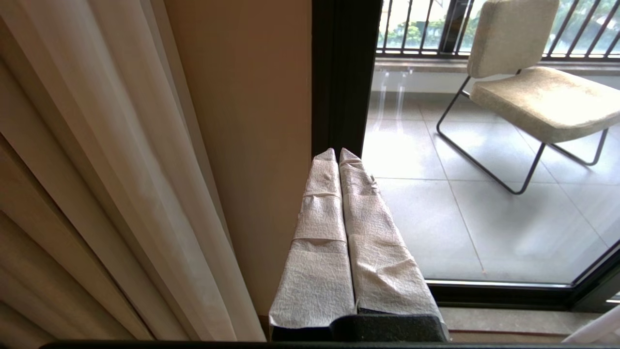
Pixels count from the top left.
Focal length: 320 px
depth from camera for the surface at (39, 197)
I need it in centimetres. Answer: The surface at (39, 197) is at a depth of 40 cm.
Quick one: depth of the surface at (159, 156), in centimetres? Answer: Along the camera's viewing axis, the surface at (159, 156) is 40 cm out.
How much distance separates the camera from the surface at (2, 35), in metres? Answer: Looking through the camera, the surface at (2, 35) is about 0.30 m away.
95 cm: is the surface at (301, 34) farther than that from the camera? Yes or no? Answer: no
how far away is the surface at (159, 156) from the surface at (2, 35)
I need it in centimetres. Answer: Straight-line distance, the surface at (2, 35) to the surface at (159, 156): 18 cm.
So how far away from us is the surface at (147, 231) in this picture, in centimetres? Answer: The distance between the lens and the surface at (147, 231) is 44 cm.
